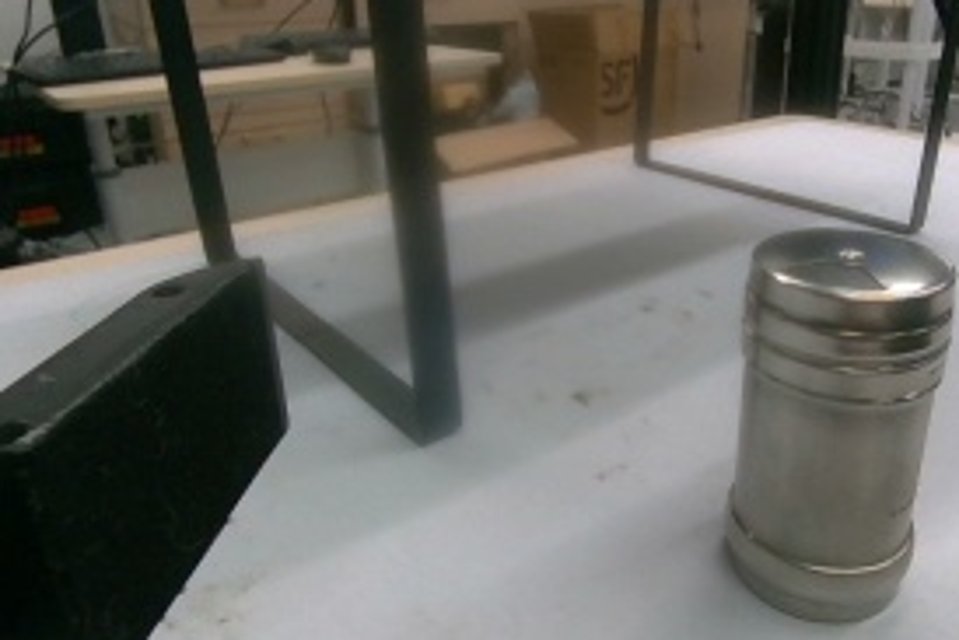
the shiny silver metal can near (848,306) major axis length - 8 cm
